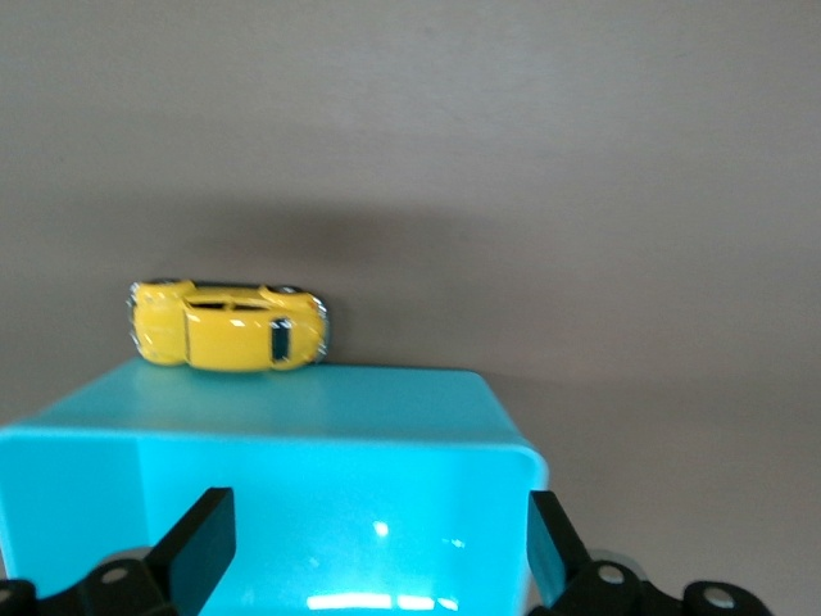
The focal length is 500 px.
Prompt: Grasp planning: width of the car @ [228, 326] (meters)?
Response: 0.049

